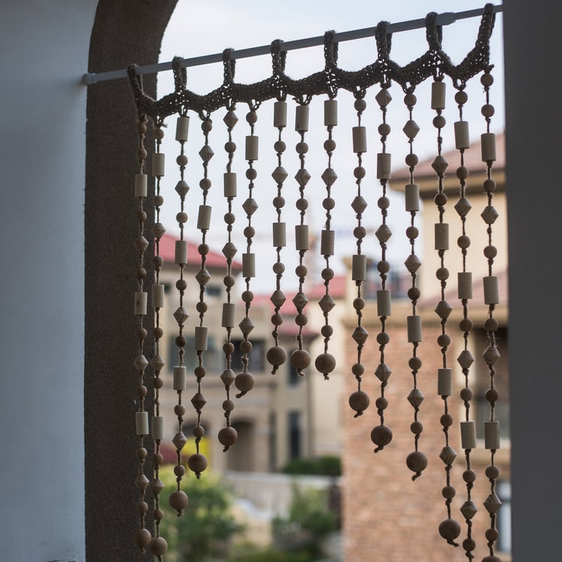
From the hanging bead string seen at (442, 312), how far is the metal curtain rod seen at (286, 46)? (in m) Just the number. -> 0.46
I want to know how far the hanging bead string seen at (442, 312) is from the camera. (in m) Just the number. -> 1.68
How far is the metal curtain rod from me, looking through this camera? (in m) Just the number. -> 1.77
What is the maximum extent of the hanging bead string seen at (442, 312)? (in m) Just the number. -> 0.66
